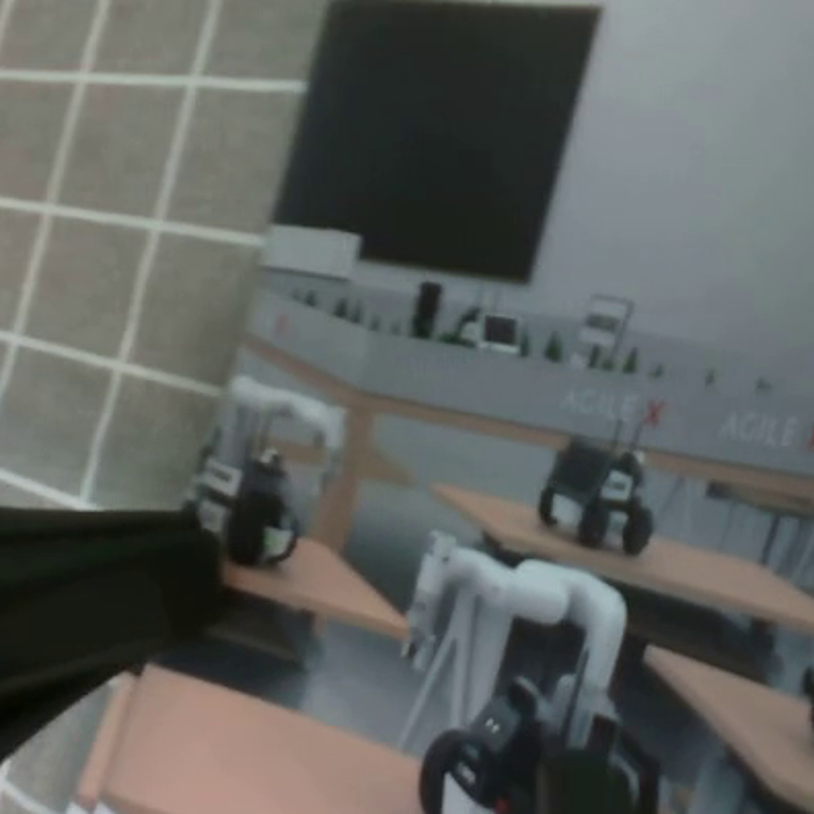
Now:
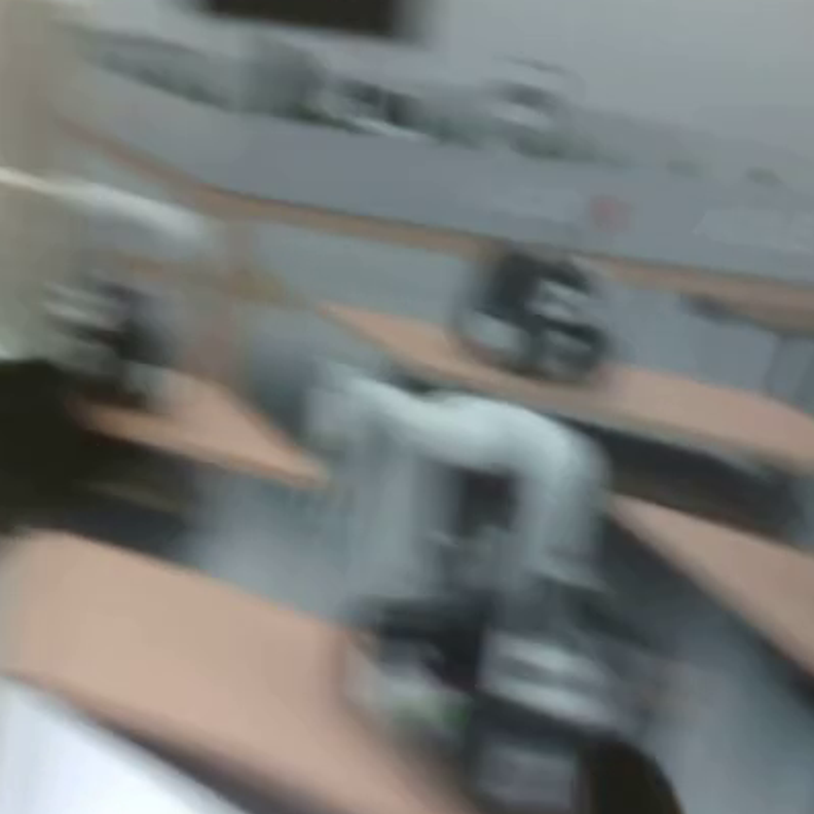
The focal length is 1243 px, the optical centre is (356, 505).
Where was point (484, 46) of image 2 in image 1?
[572, 289]
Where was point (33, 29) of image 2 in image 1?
[207, 265]
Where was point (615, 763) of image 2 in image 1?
on the gripper
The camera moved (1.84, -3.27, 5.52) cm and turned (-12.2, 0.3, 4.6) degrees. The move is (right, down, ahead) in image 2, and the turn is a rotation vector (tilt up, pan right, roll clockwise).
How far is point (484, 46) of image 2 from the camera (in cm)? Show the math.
In image 1: (572, 289)
Lens distortion: small
With the camera's turn undone = (572, 289) rotated by (12.2, -0.3, -4.6) degrees = (549, -16)
Disparity in x = 549 − 484 = 65 px
Pixels from centre = 549 − 356 = 193 px
Depth = (focal length × move right − pixels from centre × move ahead) / disparity = (1243 × 1.84 − 193 × 5.52) / 65 = (2287.12 − 1065.36) / 65 = 1221.76 / 65 = 18.8 cm
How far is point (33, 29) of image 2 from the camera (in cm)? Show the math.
In image 1: (207, 265)
Lens distortion: small
With the camera's turn undone = (207, 265) rotated by (12.2, -0.3, -4.6) degrees = (159, -12)
Disparity in x = 159 − 33 = 126 px
Pixels from centre = 159 − 356 = -197 px
Depth = (focal length × move right − pixels from centre × move ahead) / disparity = (1243 × 1.84 − (-197) × 5.52) / 126 = (2287.12 − (-1087.44)) / 126 = 3374.56 / 126 = 26.8 cm
